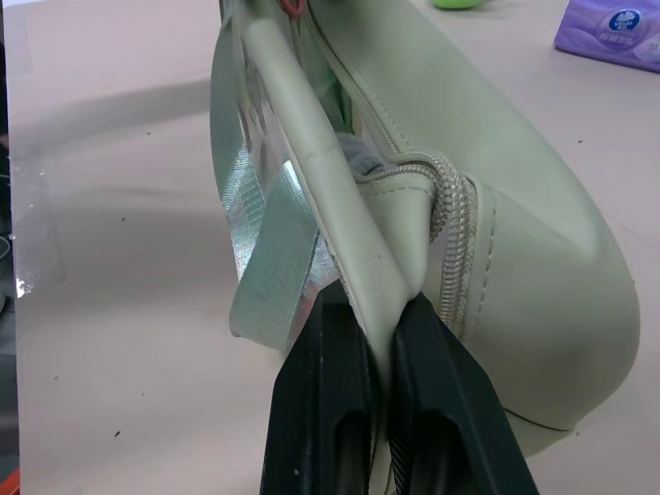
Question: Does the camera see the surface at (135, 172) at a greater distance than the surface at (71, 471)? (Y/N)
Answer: Y.

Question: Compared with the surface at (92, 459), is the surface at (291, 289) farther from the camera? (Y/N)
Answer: N.

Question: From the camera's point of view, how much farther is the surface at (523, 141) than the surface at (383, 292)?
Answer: About 4.1 centimeters.

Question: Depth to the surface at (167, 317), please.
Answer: About 23.5 centimeters.

